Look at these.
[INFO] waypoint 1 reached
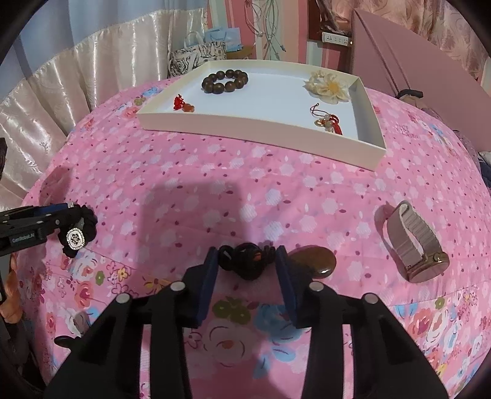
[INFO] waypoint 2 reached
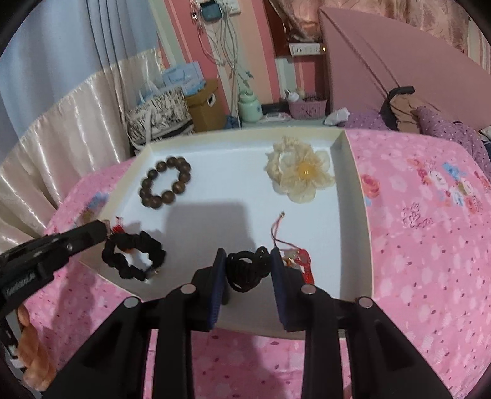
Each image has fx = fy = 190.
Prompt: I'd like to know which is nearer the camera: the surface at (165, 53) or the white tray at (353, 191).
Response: white tray at (353, 191)

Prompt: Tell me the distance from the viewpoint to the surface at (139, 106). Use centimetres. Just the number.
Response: 55.5

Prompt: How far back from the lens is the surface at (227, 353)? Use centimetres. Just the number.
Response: 12.6

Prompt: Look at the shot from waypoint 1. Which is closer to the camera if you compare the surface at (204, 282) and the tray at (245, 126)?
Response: surface at (204, 282)

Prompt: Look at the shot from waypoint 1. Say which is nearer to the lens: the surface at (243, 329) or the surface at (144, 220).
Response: surface at (243, 329)

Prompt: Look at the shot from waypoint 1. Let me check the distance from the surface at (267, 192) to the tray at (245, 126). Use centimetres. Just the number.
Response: 7.9

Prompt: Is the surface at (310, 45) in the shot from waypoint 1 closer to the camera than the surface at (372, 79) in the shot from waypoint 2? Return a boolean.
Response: False

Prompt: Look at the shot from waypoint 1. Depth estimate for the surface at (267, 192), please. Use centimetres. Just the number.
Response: 17.0

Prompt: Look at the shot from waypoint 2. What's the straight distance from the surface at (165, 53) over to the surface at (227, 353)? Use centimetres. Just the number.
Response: 114.2

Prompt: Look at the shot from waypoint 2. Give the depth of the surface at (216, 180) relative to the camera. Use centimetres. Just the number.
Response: 25.5

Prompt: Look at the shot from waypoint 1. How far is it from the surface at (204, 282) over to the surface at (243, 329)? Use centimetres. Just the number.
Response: 5.7

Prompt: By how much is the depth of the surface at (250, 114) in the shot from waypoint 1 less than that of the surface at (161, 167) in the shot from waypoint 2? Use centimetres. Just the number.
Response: 4.2

